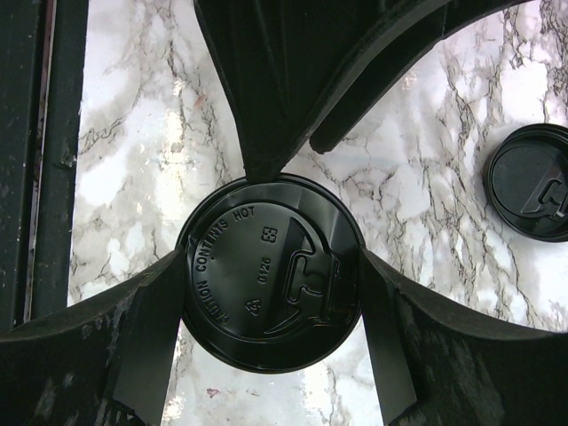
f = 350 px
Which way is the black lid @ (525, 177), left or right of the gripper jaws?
right

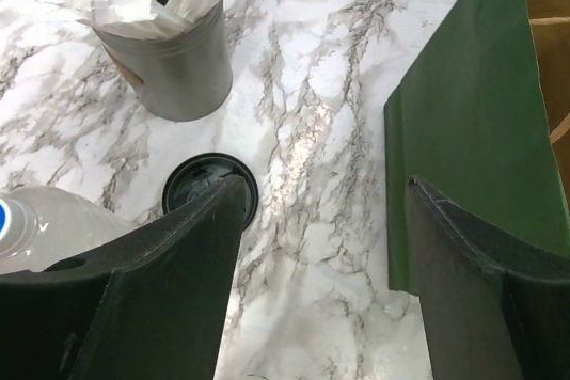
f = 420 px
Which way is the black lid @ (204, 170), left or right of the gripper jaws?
left

